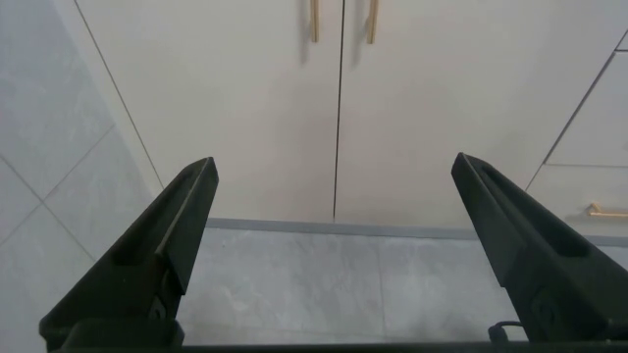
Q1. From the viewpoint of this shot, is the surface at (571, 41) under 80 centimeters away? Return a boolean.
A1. true

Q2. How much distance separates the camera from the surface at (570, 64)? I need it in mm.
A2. 484 millimeters

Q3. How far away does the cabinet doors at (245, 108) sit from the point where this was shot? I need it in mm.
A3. 569 millimeters

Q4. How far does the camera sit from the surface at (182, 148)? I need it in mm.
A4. 639 millimeters

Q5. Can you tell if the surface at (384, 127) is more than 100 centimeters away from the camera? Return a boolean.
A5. false

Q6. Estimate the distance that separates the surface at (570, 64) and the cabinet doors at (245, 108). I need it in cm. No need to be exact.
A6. 53 centimeters

